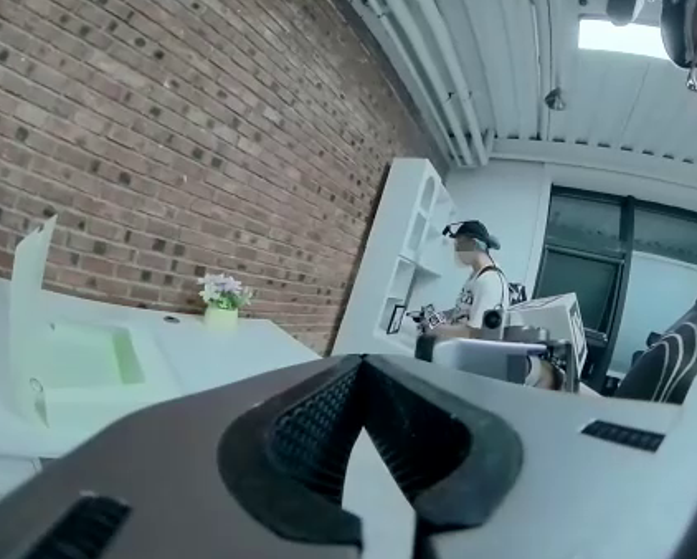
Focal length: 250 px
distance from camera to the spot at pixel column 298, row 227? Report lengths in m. 1.209 m or so.
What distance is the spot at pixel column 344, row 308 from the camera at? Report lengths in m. It's roughly 1.715 m from the lens.
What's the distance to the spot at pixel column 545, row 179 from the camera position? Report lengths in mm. 1930 mm or so.
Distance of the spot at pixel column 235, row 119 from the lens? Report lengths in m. I'd say 0.788 m.
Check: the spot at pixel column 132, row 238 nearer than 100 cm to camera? Yes
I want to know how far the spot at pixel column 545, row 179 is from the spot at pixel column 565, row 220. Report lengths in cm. 49.0 cm or so.
